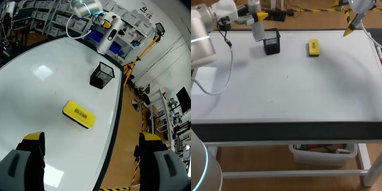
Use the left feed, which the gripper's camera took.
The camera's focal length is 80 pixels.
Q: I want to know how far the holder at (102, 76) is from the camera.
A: 35.7cm.
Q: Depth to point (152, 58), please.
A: 181.9cm.
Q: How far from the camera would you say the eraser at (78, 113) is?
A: 26.3cm.
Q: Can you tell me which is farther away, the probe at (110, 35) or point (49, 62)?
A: Point (49, 62).
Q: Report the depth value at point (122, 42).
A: 184.1cm.
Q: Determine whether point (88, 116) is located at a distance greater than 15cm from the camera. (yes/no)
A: Yes.
